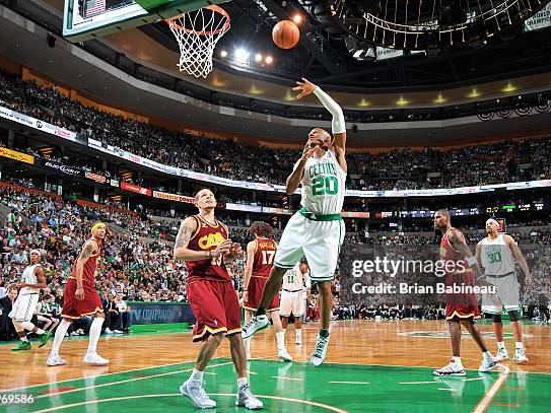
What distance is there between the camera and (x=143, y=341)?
13.2 m

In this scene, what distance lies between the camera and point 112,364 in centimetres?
809

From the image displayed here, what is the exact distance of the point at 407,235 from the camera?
144 ft

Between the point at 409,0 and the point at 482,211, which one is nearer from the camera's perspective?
the point at 409,0

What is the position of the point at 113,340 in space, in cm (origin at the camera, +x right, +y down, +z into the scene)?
(-434, 358, 1341)

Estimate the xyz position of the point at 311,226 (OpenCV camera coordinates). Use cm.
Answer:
(40, 23, 554)

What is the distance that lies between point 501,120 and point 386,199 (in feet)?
39.0

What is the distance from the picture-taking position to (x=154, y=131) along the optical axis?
39.8 m

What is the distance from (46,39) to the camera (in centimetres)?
2761

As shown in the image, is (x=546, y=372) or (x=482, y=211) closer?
(x=546, y=372)

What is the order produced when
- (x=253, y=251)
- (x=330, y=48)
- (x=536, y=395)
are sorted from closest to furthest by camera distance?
(x=536, y=395) < (x=253, y=251) < (x=330, y=48)

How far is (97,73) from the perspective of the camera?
32.3 m

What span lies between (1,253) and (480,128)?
38.9m

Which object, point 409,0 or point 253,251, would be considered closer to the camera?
point 253,251

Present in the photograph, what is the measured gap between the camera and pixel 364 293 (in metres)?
32.6

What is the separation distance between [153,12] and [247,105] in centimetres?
3485

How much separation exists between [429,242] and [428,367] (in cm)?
3450

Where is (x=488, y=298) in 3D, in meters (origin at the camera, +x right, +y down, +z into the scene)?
(3.85, 1.67, 8.95)

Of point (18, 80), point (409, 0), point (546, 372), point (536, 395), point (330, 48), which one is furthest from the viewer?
point (330, 48)

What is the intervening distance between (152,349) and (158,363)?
8.96 feet

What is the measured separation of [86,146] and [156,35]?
8.80m

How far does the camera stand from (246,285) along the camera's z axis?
8690 mm

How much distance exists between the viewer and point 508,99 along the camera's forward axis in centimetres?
4002
